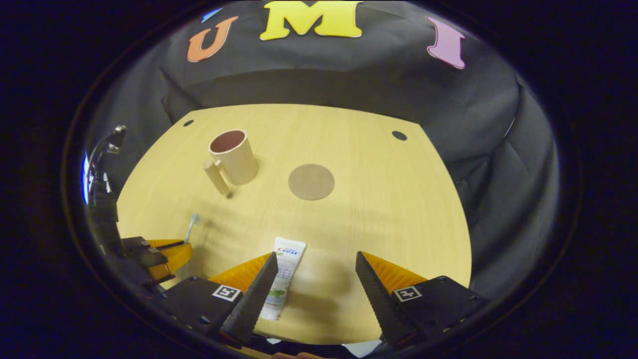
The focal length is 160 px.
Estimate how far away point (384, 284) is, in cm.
7.8
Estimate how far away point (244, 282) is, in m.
0.08
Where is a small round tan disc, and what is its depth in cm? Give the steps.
Position in the image: (311, 180)
Opposite edges: (288, 182), (334, 182)
Apparent size = 334 - 288 = 46 px
Physical size ≈ 9.4 cm
Distance = focal length · physical size / apparent size = 160 · 9.4 / 46 = 32.7 cm
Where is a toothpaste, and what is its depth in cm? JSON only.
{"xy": [289, 248], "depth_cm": 22.4}
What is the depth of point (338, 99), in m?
0.51
